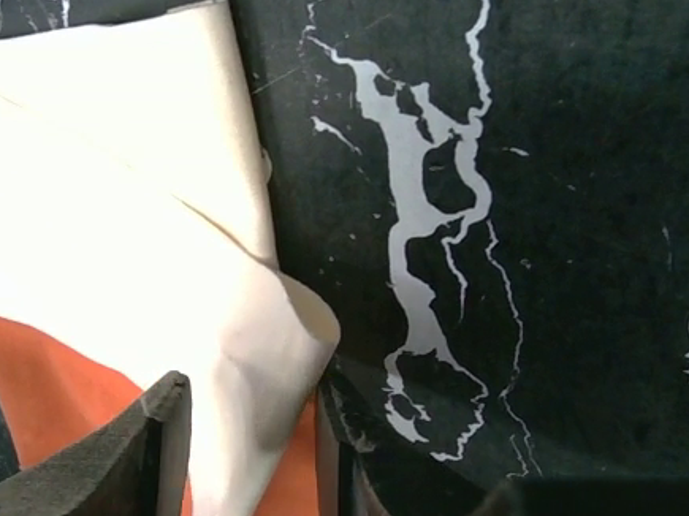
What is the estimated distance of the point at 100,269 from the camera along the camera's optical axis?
0.573 feet

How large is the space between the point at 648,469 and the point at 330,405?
64 millimetres

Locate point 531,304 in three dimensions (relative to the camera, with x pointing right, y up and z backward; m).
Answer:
(0.034, -0.009, -0.130)

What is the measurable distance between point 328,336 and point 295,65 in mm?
58

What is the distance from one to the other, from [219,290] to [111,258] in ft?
0.118

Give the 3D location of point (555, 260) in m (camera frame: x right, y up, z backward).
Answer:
(0.036, -0.001, -0.124)

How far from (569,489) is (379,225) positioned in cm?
10.6

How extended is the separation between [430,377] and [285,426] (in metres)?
0.035

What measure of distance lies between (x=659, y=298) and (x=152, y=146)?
0.103 meters

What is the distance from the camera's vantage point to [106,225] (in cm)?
16.5

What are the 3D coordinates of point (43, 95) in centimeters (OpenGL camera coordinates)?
(-7.1, 3.8, -15.8)

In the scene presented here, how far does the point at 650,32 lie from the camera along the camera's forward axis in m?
0.101

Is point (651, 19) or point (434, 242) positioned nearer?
point (651, 19)

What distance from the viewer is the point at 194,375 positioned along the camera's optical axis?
0.167 metres

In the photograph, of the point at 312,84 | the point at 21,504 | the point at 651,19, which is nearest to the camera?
the point at 21,504

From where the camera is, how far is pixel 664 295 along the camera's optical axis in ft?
0.384

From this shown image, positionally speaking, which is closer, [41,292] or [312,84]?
[312,84]

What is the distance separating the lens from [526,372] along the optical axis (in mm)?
138

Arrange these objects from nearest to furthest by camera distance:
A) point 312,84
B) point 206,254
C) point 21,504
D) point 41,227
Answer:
1. point 21,504
2. point 312,84
3. point 206,254
4. point 41,227

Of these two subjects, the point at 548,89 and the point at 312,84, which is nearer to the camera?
the point at 548,89

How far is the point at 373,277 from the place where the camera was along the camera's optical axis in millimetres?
146

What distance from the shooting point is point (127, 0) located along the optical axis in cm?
14.4

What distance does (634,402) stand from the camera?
129 mm
